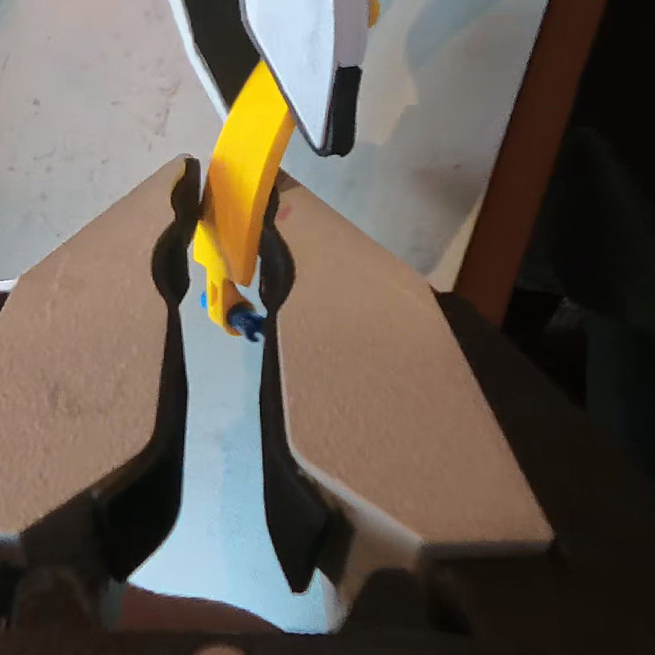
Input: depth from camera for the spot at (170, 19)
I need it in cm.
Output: ~20.9cm.
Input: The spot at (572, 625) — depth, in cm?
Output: ~6.6cm.
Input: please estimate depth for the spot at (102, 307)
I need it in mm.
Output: ~89mm.
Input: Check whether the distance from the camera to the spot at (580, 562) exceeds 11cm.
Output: Nope.
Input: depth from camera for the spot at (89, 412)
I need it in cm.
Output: ~7.5cm.
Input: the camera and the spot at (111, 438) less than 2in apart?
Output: Nope.
